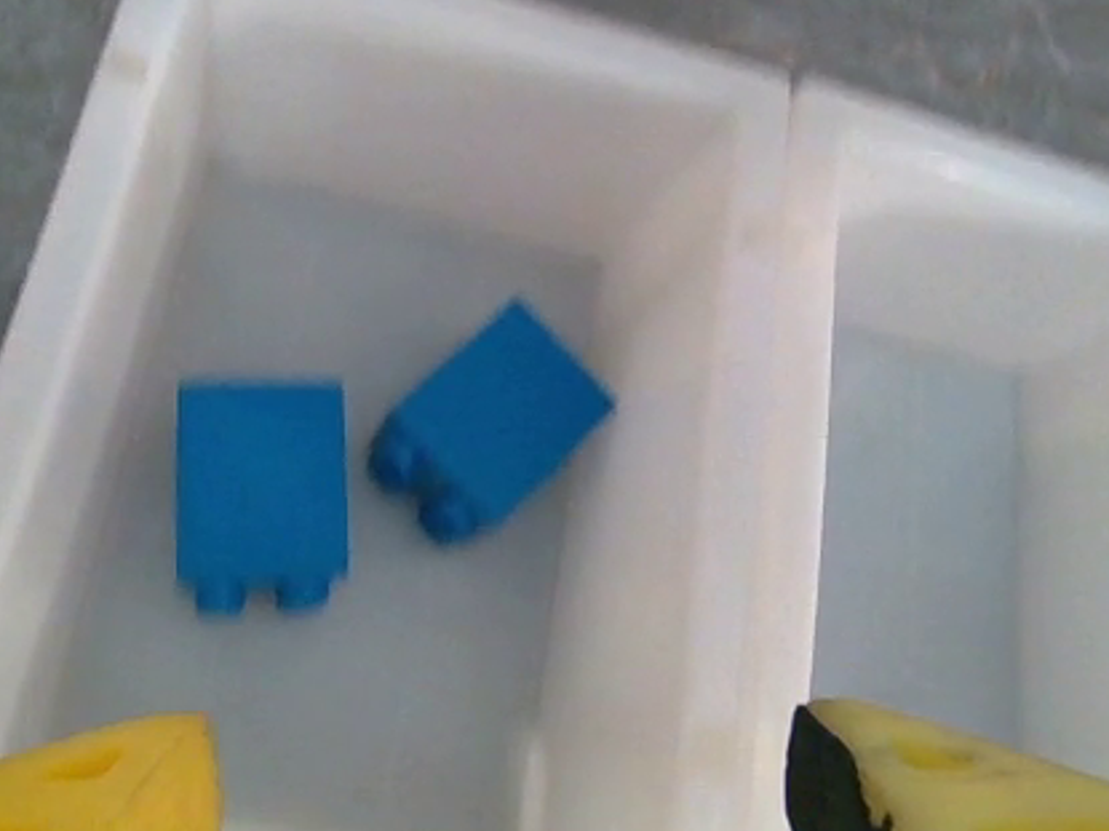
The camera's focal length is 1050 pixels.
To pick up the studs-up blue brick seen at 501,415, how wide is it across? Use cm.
About 3 centimetres
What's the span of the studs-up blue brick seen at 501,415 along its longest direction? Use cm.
About 4 centimetres
